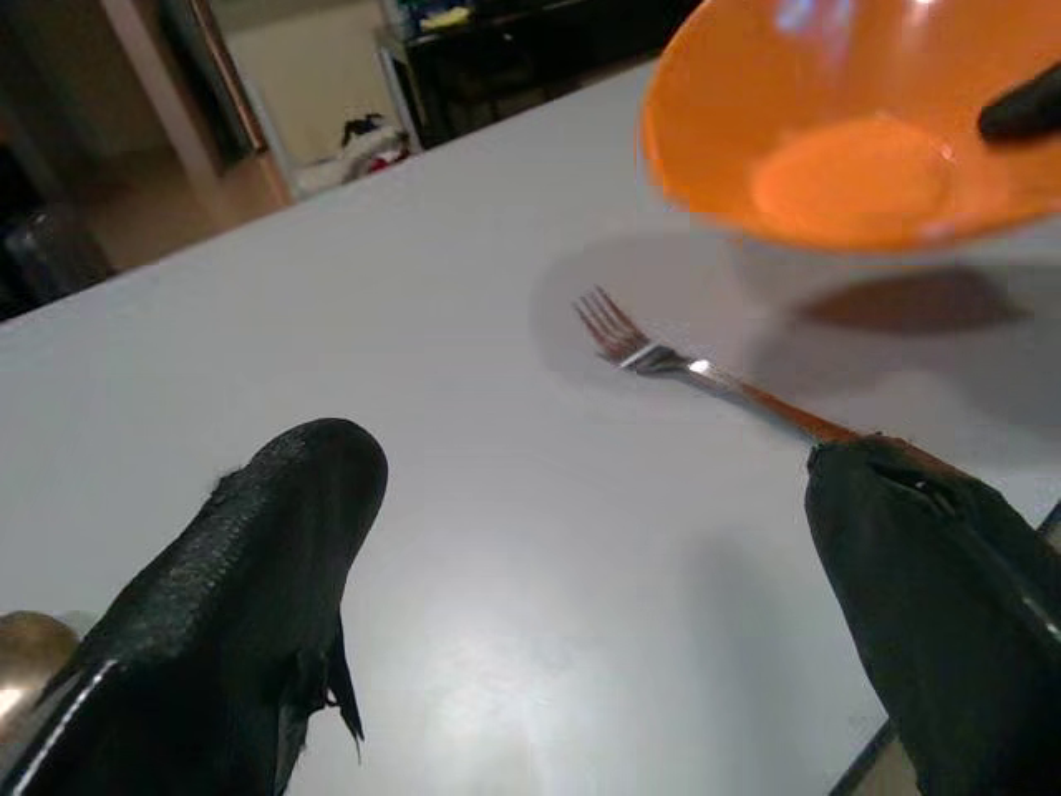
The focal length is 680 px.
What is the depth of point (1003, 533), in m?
0.067
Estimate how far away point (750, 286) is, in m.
0.366
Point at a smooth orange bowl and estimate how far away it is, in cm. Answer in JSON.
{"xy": [808, 123], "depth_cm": 31.9}
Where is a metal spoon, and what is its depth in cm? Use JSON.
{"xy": [38, 642], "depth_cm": 22.7}
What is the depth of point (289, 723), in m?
0.072
